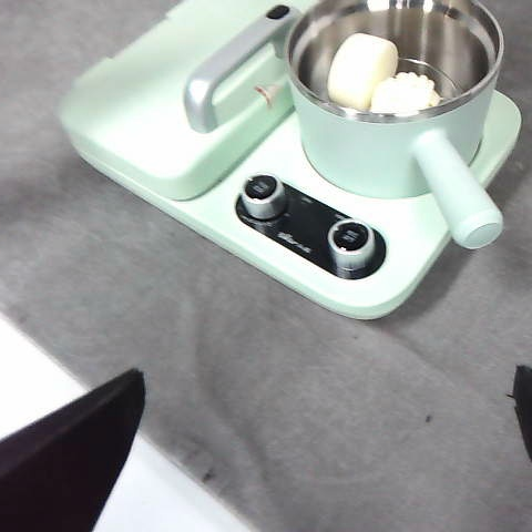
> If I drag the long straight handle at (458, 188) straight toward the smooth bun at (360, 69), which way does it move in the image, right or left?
Left
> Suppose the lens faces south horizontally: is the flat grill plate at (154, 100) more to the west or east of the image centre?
East
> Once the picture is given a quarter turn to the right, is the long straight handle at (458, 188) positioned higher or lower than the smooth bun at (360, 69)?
Lower
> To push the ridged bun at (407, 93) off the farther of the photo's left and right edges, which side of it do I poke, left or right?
Right
